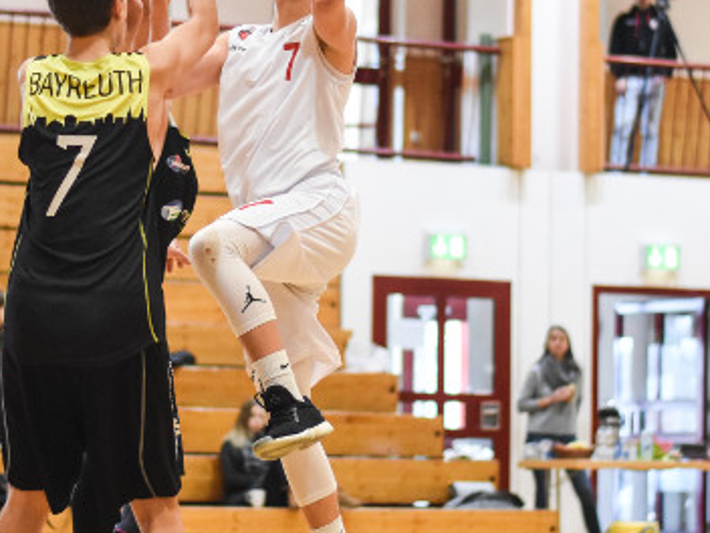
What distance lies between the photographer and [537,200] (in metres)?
17.0

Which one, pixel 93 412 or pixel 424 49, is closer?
pixel 93 412

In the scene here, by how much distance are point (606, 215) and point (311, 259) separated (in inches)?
474

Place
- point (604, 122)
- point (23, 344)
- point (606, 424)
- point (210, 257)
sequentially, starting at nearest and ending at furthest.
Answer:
point (23, 344), point (210, 257), point (606, 424), point (604, 122)

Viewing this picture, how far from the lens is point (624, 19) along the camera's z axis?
1770 centimetres

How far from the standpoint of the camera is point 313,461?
5320 mm

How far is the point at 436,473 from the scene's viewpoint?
46.7 ft

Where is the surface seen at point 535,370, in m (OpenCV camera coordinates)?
(1.35, 0.78, 15.38)

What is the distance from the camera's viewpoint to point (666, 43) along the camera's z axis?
1763cm

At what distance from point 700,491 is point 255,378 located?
42.3ft

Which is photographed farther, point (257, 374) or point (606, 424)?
point (606, 424)

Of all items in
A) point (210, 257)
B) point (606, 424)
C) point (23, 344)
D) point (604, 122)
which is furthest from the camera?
point (604, 122)

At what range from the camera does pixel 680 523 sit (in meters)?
17.8

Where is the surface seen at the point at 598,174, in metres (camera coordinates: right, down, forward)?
(2.04, -0.77, 17.19)

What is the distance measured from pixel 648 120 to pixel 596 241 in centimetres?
122

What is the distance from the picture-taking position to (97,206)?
433 centimetres

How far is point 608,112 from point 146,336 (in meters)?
13.6

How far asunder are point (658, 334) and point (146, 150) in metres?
13.8

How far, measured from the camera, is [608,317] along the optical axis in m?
17.7

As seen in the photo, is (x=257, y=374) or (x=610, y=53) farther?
(x=610, y=53)

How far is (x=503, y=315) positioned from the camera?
16848mm

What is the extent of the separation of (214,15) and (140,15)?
14.8 inches

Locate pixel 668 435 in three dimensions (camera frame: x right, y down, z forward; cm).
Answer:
(271, 146, 1781)
